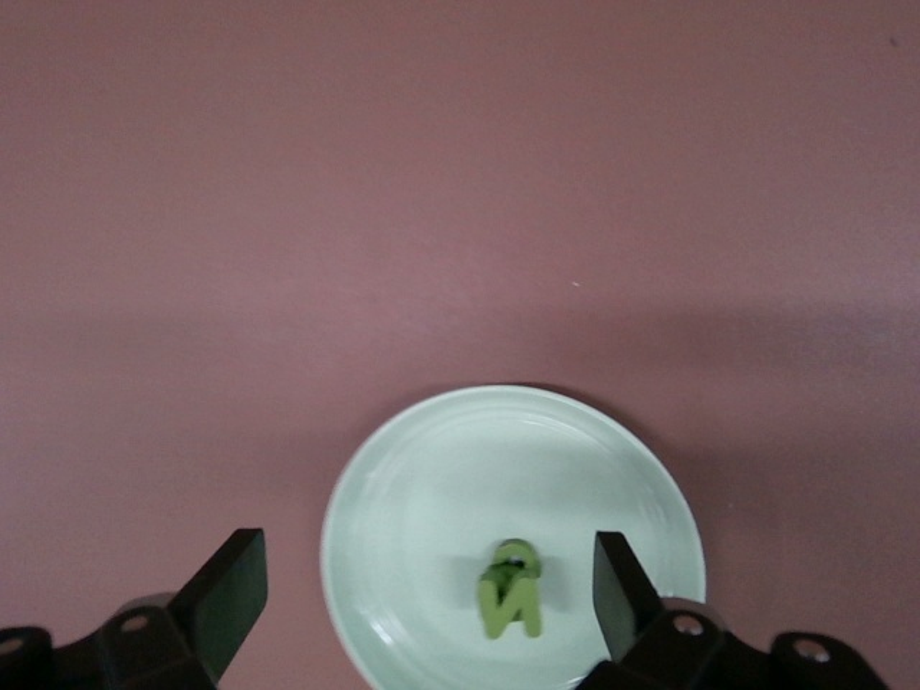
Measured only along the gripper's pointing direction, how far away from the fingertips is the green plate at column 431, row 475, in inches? 5.9 inches
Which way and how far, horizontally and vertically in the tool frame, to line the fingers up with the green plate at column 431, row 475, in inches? left: 0.3 inches; down: 0.8 inches
